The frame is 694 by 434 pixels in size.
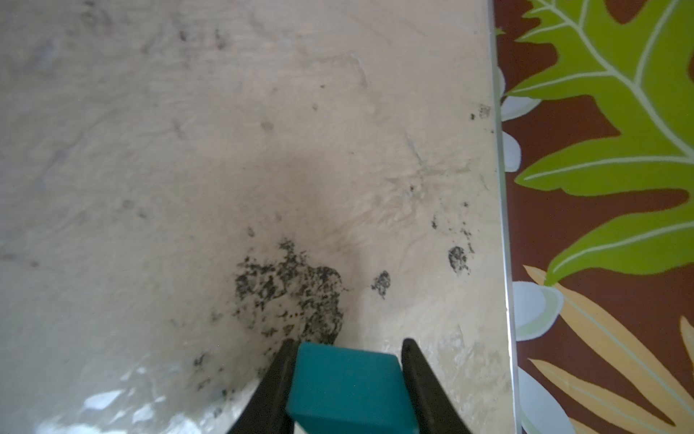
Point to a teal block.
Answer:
(347, 387)

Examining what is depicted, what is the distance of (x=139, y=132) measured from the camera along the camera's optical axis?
0.083 m

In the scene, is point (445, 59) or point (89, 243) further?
point (445, 59)

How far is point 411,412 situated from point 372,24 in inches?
6.11

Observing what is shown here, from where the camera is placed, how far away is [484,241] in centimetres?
16.9

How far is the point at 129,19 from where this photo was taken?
81 millimetres

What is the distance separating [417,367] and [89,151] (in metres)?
0.121

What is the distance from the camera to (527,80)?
0.728 ft

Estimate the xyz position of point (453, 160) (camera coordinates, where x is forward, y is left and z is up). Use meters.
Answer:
(0.155, -0.067, 0.033)

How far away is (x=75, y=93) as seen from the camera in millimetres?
75

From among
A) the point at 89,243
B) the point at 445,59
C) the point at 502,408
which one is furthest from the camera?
the point at 502,408

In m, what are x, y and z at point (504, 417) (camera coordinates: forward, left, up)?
(0.186, -0.121, -0.144)

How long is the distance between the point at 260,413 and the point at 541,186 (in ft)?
0.872

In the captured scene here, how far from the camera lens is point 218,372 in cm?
9.5

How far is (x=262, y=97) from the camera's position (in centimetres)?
10.1

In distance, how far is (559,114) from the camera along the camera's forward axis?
8.05 inches

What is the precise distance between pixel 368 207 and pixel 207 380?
0.312 ft

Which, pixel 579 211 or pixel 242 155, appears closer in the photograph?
pixel 242 155
